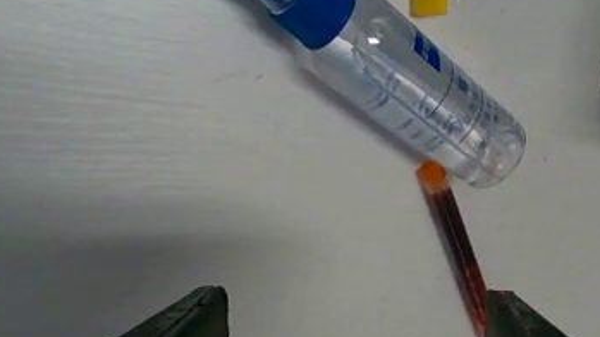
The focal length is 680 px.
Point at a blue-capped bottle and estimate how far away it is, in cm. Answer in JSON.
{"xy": [358, 42], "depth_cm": 20.9}
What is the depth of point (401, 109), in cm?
22.6
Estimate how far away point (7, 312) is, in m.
0.202
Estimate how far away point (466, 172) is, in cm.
25.4
